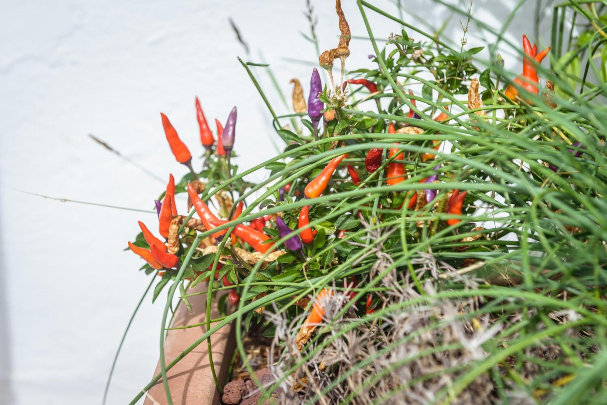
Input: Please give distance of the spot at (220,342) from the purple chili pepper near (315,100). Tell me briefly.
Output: Around 198 mm.
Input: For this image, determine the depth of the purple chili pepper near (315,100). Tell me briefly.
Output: Somewhere near 454 mm.
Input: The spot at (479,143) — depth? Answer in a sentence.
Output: It's 373 mm away.
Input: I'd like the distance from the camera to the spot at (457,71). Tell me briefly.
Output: Close to 492 mm.
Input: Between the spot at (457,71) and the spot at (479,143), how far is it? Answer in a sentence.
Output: That's roughly 135 mm.
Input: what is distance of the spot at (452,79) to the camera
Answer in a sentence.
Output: The spot at (452,79) sits about 509 mm away.
